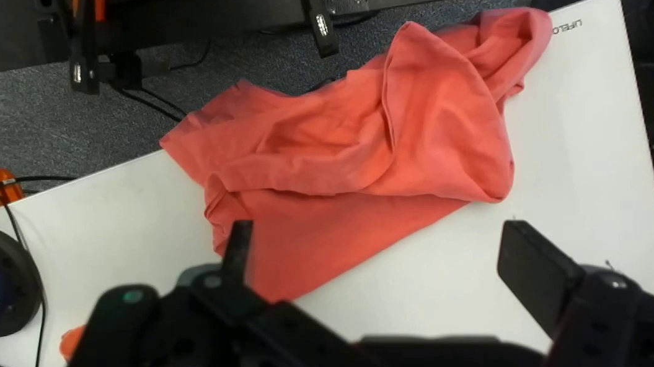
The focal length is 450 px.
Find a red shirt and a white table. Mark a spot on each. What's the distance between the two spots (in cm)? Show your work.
Red shirt: pixel (322, 151), depth ≈ 46.3 cm
White table: pixel (576, 138), depth ≈ 49.0 cm
Gap across the image ≈ 27.6 cm
Depth gap = 49.0 - 46.3 = 2.7 cm
Straight-line distance = √(gap across the image² + depth gap²) = √(27.6² + 2.7²) = 27.7 cm
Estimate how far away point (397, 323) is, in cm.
56.8
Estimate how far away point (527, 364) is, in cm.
8.8
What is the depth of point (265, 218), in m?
0.547
